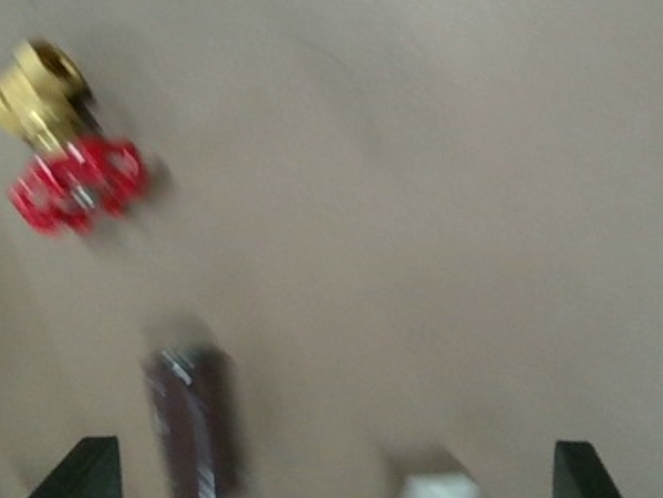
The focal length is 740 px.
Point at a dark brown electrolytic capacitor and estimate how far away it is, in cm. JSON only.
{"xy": [190, 379], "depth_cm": 30.3}
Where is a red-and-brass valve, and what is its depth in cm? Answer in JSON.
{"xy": [80, 177], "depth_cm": 27.2}
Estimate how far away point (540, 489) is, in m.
0.297
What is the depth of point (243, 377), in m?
0.315
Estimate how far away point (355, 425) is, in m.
0.308
